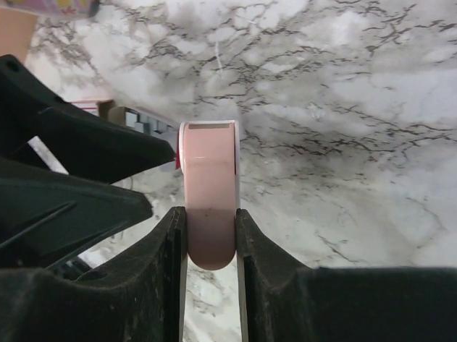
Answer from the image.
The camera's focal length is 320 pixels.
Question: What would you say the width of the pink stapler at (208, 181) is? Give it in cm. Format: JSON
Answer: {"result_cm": 2.3}

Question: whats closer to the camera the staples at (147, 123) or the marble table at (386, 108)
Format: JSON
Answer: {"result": "marble table"}

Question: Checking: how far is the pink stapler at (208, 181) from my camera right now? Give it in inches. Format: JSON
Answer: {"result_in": 5.3}

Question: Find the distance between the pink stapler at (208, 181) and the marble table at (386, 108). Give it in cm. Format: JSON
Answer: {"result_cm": 10.0}

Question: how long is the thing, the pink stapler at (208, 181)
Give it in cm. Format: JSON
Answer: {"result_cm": 6.8}

